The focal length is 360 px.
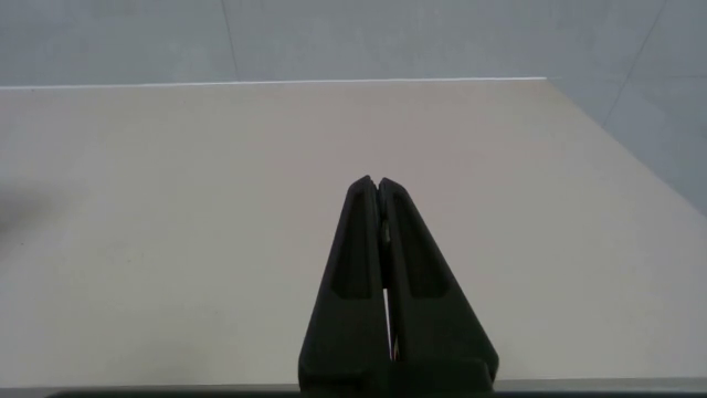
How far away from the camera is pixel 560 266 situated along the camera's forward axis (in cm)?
35.6

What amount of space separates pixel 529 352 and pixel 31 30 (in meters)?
0.947

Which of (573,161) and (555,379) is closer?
(555,379)

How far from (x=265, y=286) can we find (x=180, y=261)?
0.305 ft

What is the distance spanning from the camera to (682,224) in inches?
15.81

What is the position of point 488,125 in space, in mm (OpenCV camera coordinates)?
(204, -111, 529)

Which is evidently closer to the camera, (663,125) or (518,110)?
(518,110)

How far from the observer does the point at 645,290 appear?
0.340 metres

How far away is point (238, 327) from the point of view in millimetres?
310

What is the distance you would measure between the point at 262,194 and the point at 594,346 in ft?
1.175

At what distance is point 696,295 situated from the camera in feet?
1.110

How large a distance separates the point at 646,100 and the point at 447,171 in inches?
26.13

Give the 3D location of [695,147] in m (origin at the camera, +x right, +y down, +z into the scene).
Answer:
(0.823, -0.127, 0.845)

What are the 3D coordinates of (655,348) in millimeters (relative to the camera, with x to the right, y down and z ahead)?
(259, 126, 301)

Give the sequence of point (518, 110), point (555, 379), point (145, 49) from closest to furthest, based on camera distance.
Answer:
point (555, 379) < point (518, 110) < point (145, 49)

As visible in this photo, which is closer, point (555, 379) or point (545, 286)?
point (555, 379)

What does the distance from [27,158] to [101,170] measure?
0.386 ft

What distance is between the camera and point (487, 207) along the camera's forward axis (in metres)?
0.411

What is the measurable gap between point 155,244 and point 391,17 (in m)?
0.560

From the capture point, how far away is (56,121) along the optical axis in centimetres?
53.9

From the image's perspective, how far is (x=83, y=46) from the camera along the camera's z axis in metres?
0.689

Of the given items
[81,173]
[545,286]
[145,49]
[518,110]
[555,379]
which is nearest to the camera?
[555,379]

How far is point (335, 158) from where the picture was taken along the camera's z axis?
468 mm
